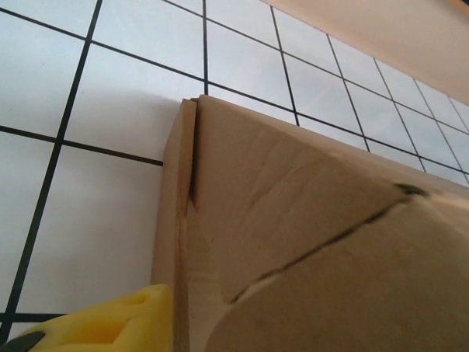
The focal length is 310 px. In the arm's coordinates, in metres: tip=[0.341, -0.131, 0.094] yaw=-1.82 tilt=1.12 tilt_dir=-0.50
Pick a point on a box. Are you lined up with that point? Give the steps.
Box: pixel (313, 254)
Spot straight below the gripper: (229, 300)
Offset right in the picture ≈ 0.001 m
Offset up in the picture ≈ 0.001 m
Picture right, in the arm's axes = (cos(yaw), sin(yaw)) = (cos(-1.82), sin(-1.82)) = (-0.247, -0.969)
Picture up, in the arm's axes = (-sin(yaw), cos(yaw)) = (0.969, -0.247)
Move = offset right · picture right + offset up · picture up = 0.001 · (-0.247, -0.969) + 0.001 · (0.969, -0.247) = (0.001, -0.001) m
Target = tip + move = (0.341, -0.131) + (0.001, -0.001) = (0.342, -0.132) m
Distance to move = √(0.001² + (-0.001)²) = 0.001 m
Lined up (within 0.02 m)? 0.001 < 0.02, so yes
